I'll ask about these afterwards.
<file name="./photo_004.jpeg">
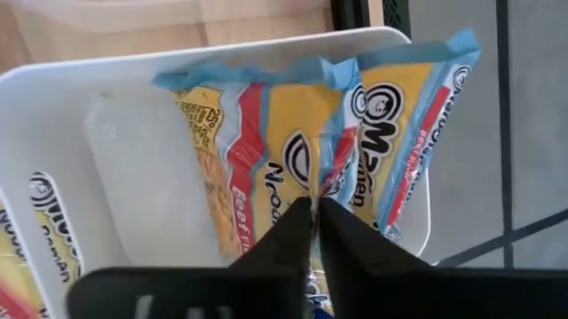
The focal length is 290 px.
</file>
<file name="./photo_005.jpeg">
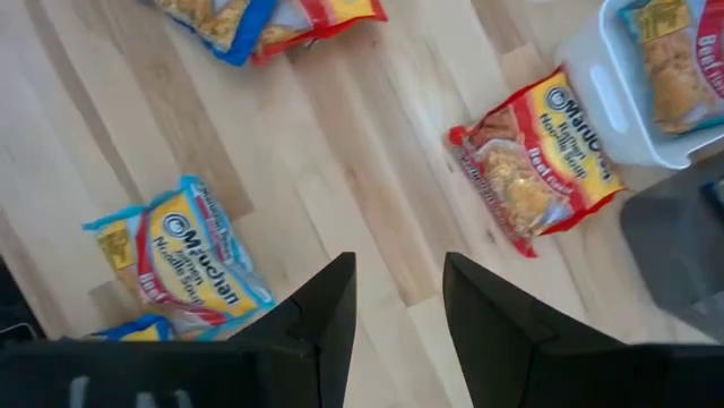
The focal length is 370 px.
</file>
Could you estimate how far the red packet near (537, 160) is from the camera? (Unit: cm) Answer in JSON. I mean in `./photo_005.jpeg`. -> {"result_cm": 31.4}
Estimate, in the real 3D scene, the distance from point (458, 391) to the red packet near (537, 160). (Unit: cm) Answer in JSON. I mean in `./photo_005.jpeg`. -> {"result_cm": 23.3}
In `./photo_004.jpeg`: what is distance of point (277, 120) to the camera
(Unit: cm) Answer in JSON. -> {"result_cm": 11.4}
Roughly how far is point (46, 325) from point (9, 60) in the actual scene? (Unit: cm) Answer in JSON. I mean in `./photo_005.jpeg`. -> {"result_cm": 24.5}
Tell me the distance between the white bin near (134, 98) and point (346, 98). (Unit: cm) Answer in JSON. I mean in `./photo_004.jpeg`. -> {"result_cm": 14.2}
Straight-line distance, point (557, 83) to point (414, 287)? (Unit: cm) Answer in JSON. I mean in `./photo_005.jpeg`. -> {"result_cm": 22.3}
